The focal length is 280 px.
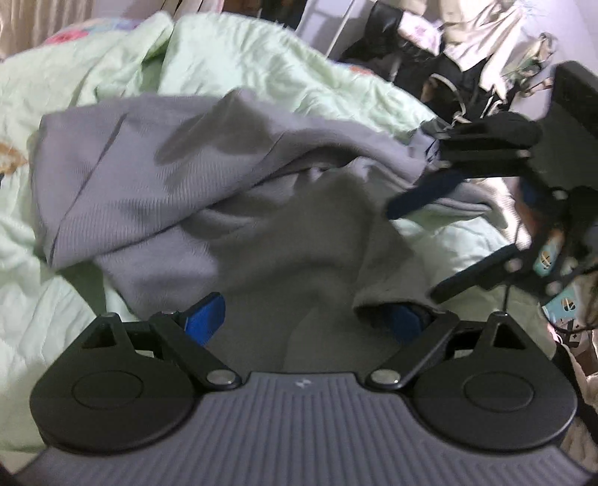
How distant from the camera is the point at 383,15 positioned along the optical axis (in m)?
1.09

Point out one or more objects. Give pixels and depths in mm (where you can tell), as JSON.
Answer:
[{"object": "grey garment", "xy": [157, 157]}, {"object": "quilted pale-green bedspread", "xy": [262, 64], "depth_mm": 505}]

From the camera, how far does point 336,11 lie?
3.946 ft

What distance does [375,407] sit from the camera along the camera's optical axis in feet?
0.17

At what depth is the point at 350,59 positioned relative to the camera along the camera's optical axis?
137.3 cm

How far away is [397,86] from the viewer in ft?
4.58

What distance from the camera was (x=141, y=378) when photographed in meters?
0.06

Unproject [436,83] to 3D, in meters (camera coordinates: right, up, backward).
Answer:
(0.790, 0.900, -1.332)

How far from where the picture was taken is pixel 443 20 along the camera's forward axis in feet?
3.42

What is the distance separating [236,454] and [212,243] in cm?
15.8

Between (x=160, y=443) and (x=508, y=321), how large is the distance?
0.11 meters

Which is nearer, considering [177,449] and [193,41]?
[177,449]

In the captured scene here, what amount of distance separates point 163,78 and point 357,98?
0.43 meters

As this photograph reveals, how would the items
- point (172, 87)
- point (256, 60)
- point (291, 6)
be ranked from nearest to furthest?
1. point (172, 87)
2. point (256, 60)
3. point (291, 6)

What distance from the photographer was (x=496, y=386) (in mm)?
49

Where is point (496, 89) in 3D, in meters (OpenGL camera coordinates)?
(1.172, 0.890, -1.209)

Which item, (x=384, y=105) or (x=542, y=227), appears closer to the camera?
(x=542, y=227)

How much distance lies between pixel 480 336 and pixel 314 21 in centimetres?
172.0
